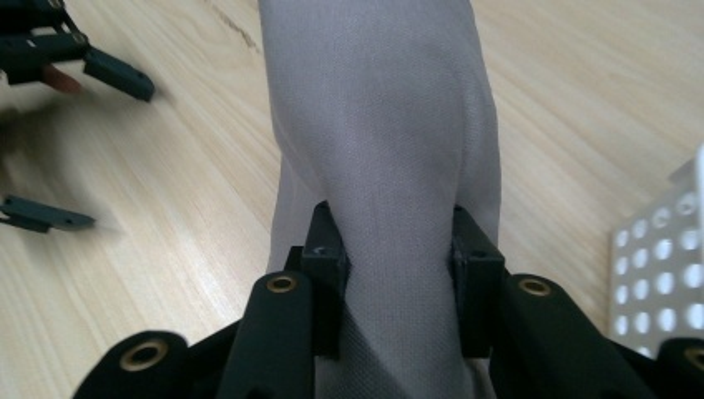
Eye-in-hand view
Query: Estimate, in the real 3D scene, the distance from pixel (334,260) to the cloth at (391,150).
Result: 3 cm
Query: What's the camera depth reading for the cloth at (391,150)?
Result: 8 cm
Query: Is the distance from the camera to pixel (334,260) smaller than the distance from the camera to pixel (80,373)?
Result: yes
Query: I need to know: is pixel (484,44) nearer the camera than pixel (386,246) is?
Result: no
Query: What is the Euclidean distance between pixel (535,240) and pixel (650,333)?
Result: 6 cm
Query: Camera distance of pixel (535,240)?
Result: 20 cm
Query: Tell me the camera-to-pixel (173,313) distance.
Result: 20 cm
